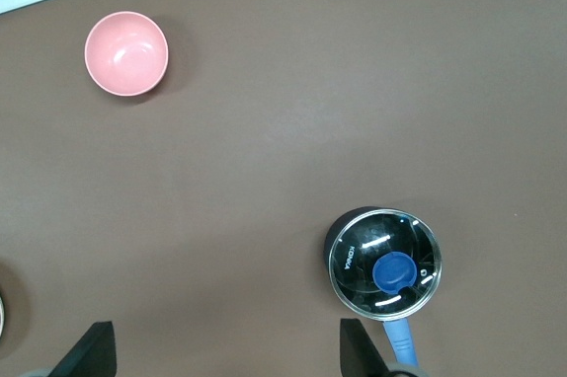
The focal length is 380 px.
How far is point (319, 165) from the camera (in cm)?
66.8
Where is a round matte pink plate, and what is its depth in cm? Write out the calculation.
Pixel: (126, 45)
Endpoints: (126, 12), (126, 95)
Size in the image = 95 - 12 = 83 px
Real size: about 13.7 cm
Distance = focal length * real size / size in the image = 380 * 13.7 / 83 = 62.7 cm
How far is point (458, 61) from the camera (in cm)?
64.9
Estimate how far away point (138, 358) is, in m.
0.699
